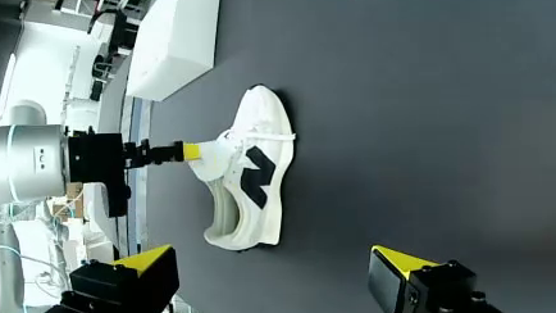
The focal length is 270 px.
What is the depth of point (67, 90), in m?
3.052
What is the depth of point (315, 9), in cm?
44.9
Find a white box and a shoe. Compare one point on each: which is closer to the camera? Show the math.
White box: pixel (173, 51), depth ≈ 59.1 cm
Shoe: pixel (242, 167), depth ≈ 42.4 cm
Comparison: 42.4 < 59.1
Answer: shoe
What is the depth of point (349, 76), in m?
0.393
